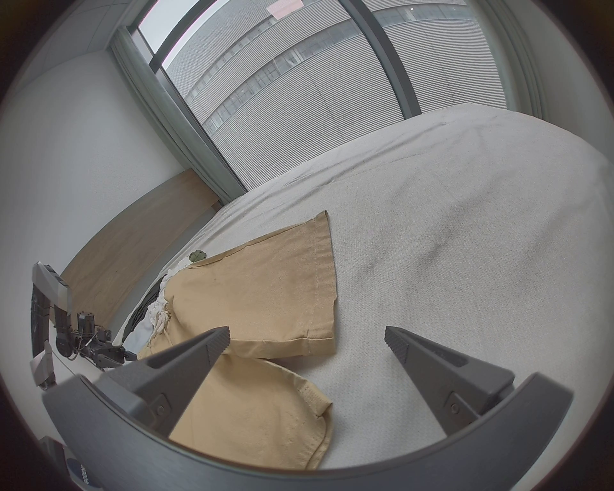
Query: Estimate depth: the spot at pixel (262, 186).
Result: About 41 inches.
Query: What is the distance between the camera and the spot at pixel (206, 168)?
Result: About 45 inches.
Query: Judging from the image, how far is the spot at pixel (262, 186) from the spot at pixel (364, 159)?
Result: About 31 inches.
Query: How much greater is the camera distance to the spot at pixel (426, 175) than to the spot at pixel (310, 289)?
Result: About 2 inches.
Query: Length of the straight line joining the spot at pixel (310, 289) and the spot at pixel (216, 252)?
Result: About 17 inches.
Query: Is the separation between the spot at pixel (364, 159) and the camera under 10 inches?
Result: Nope.
